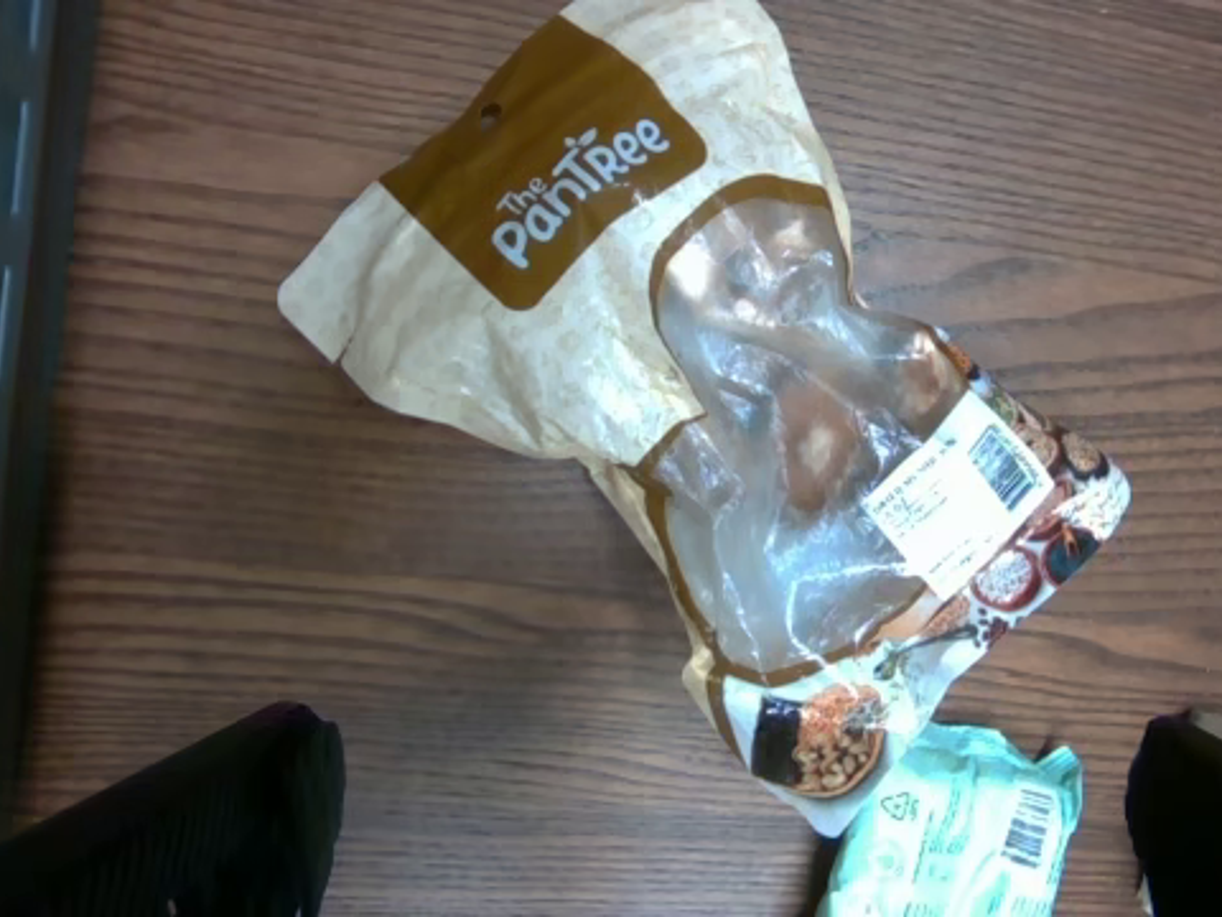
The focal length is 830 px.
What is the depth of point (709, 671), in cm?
22.6
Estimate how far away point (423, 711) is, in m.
0.250
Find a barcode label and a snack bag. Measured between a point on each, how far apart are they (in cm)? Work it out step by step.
Barcode label: pixel (1034, 813), depth ≈ 26.4 cm
Snack bag: pixel (568, 291), depth ≈ 20.0 cm
Gap in the image plane ≈ 20.6 cm
Depth gap = 26.4 - 20.0 = 6.4 cm
Straight-line distance = sqrt(gap in the image plane^2 + depth gap^2) = sqrt(20.6^2 + 6.4^2) = 21.6 cm
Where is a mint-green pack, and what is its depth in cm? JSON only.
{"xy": [966, 824], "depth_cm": 25.9}
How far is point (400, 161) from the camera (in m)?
0.238
